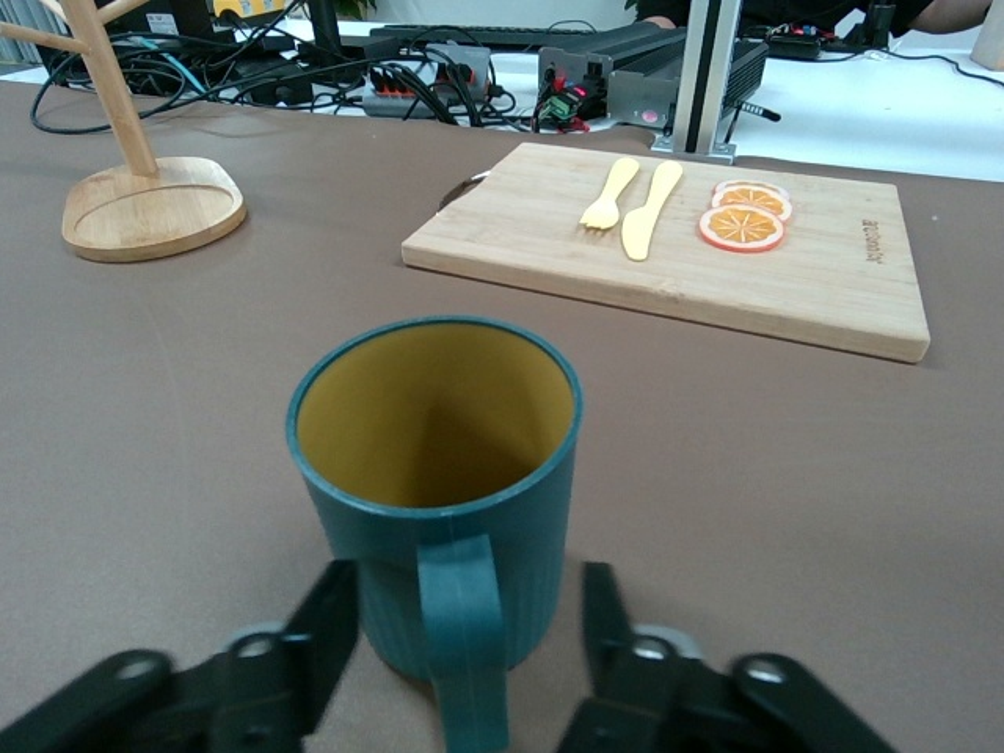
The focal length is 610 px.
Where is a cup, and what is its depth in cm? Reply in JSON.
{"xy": [432, 455], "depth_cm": 23.5}
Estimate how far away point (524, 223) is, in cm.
44.6
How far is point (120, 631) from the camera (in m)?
0.22
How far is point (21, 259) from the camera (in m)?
0.46
